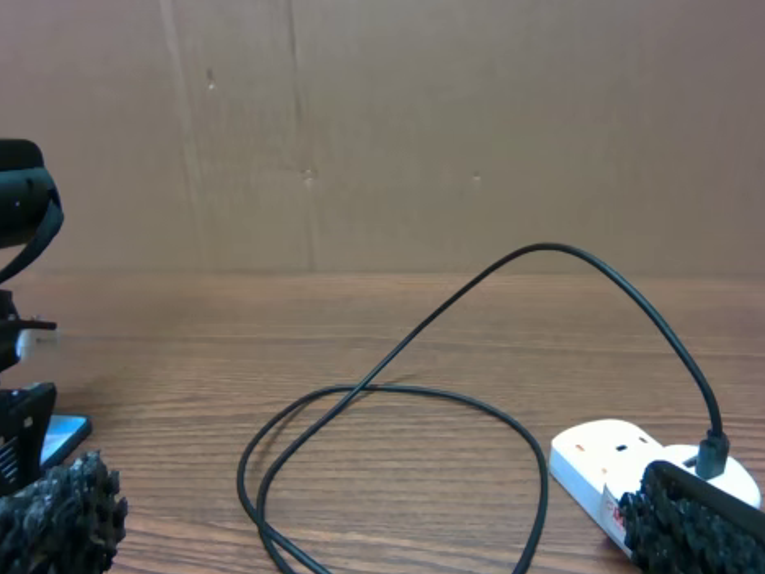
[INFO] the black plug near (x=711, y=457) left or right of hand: Right.
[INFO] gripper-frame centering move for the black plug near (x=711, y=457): Right 156 mm; down 104 mm.
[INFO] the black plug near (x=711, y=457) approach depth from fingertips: 125 mm.
